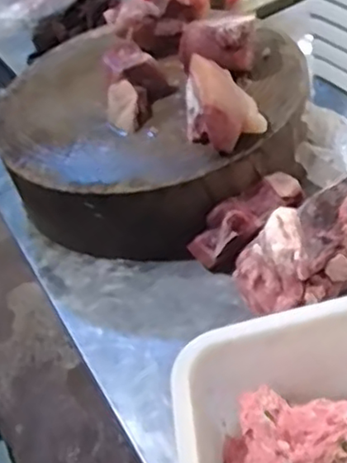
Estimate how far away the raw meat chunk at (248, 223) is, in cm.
70.0
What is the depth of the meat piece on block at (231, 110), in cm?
71.4
